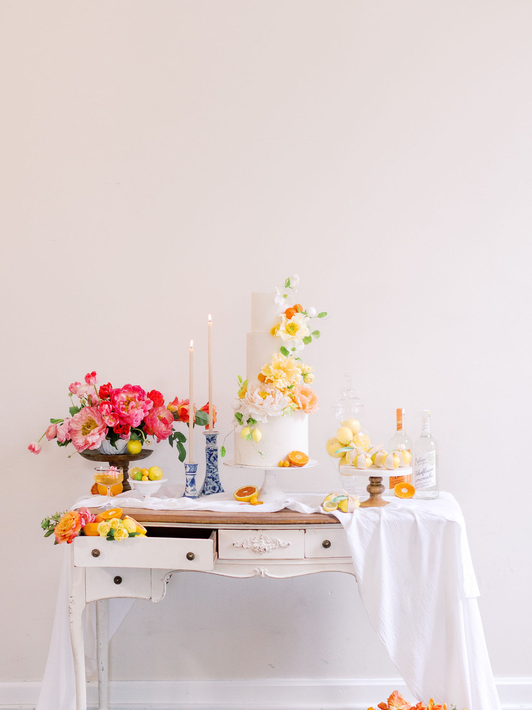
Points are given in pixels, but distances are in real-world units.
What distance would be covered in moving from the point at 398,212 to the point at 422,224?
9 centimetres

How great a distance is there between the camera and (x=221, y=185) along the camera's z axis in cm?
260

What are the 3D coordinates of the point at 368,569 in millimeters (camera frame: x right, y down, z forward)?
(301, 628, 2095)

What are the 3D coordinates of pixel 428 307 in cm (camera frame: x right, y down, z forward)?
(58, -17, 258)

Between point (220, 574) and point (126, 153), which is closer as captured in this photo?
point (220, 574)

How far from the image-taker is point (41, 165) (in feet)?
8.51

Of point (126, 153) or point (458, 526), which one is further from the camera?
point (126, 153)

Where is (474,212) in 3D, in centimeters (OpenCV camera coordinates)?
(74, -50, 259)

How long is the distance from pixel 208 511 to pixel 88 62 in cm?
165

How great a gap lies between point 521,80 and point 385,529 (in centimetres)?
166

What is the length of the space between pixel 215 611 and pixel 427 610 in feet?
2.71

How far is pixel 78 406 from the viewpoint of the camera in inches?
97.2

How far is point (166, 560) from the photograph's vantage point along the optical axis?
2.06 meters

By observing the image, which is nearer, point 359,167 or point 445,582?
point 445,582

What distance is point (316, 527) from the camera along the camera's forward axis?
2119mm

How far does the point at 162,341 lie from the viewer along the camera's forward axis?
258 centimetres

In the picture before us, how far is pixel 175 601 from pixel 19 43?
2.08 metres

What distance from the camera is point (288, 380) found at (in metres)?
2.14

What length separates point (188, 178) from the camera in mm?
2596

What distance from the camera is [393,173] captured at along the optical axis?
2.60 meters

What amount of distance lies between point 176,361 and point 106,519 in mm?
697
